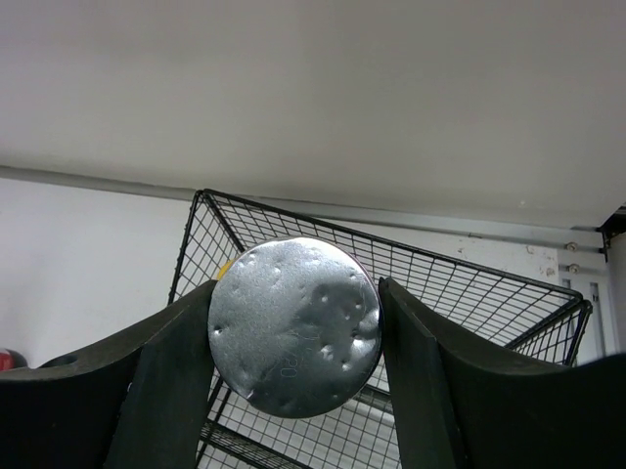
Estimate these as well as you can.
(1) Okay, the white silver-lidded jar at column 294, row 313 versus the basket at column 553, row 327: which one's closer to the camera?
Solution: The white silver-lidded jar, by the look of it.
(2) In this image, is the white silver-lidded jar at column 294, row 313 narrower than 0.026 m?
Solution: no
